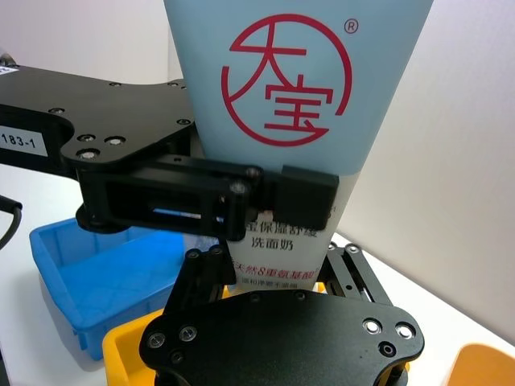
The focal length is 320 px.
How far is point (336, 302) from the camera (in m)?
0.114
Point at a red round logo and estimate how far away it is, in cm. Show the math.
Location: (299, 96)
Edges: (221, 80), (352, 80)
Size in the image = 352 - 221 = 131 px
Physical size ≈ 3.9 cm
Depth = focal length · physical size / size in the image = 320 · 3.9 / 131 = 9.5 cm
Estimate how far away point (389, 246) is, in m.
0.521
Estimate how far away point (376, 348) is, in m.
0.099
